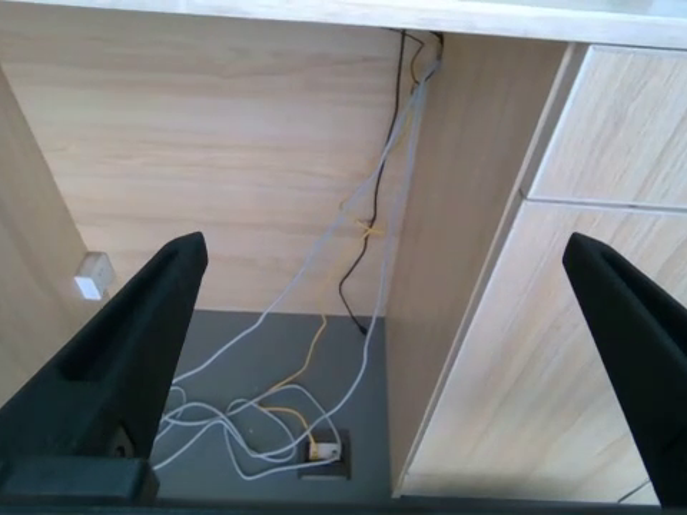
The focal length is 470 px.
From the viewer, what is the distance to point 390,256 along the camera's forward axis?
114.2cm

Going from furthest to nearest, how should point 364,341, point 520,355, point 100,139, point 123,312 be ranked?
point 364,341
point 100,139
point 520,355
point 123,312

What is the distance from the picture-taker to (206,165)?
3.271ft

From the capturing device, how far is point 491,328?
0.547 metres

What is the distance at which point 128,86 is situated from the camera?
2.917 feet

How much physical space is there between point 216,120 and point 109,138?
21.9 centimetres

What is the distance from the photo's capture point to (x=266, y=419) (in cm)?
110.9

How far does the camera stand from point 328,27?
31.71 inches

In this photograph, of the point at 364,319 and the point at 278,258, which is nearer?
the point at 278,258

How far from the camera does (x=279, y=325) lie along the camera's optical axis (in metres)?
1.270

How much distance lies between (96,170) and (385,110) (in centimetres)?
59.8

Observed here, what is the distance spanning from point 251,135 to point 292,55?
0.580ft

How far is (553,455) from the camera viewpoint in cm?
77.8

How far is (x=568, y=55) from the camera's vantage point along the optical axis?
0.342 metres

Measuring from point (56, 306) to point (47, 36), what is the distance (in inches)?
21.02

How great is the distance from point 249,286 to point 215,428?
343mm

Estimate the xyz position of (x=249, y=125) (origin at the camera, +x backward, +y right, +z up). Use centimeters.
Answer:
(-92.9, -17.5, 24.4)

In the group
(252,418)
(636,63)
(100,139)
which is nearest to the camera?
(636,63)

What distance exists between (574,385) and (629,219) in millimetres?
284

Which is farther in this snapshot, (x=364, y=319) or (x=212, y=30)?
(x=364, y=319)

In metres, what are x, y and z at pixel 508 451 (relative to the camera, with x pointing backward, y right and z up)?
(-0.774, 0.264, -0.311)

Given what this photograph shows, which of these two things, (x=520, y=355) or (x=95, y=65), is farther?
(x=95, y=65)

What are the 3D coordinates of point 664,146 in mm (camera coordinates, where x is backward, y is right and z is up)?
(-376, 247, 85)
